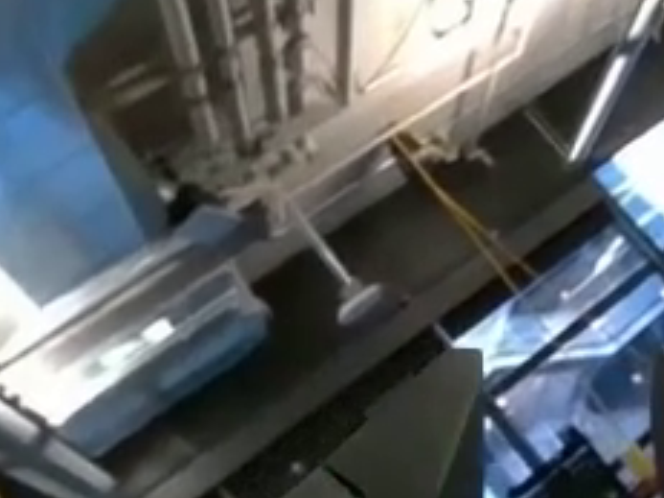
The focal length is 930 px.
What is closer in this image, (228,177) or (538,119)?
(228,177)

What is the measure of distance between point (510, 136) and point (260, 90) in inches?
71.32

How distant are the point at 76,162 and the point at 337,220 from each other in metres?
2.466

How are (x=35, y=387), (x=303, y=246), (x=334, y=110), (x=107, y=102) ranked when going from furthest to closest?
(x=303, y=246), (x=334, y=110), (x=35, y=387), (x=107, y=102)

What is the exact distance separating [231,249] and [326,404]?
127.5cm

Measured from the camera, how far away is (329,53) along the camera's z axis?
3.948 meters

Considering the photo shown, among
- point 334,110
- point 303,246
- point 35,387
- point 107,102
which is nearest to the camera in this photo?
point 107,102

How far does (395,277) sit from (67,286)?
1.970 meters

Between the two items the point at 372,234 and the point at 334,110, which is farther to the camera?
the point at 372,234

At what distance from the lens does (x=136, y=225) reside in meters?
3.416

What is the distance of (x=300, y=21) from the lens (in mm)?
3571

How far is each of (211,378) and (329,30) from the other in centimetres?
200.9

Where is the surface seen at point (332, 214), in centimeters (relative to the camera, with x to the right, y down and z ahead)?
(2.0, -18.7, 510.9)

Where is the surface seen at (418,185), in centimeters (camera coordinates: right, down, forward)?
(48.8, -35.1, 517.5)

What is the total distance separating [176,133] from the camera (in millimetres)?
3821

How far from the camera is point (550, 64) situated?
520.3 centimetres

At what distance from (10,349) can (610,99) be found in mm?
3169

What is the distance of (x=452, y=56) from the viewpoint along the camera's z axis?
4.541 m

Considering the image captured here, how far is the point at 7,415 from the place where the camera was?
3204 mm

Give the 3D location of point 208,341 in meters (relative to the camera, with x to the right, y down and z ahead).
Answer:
(-0.550, 0.425, 4.537)

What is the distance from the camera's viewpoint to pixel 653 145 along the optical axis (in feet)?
16.094

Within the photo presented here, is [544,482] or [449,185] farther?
[449,185]

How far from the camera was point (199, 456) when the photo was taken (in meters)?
4.880
